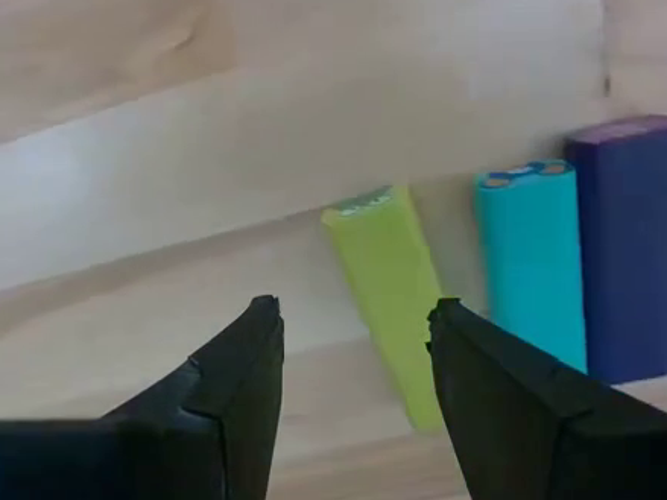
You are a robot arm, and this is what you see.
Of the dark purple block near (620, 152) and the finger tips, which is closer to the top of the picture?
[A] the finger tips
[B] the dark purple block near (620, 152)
B
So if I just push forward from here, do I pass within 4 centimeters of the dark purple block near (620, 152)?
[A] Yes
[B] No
B
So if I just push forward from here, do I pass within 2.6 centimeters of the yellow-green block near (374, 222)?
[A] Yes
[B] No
A
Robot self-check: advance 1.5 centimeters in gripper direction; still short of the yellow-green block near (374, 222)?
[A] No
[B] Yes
B
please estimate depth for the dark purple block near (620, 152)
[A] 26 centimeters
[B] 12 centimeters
B
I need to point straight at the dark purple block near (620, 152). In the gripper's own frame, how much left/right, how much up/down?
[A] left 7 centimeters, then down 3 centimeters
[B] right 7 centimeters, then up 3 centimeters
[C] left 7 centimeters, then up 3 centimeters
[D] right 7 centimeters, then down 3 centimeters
B
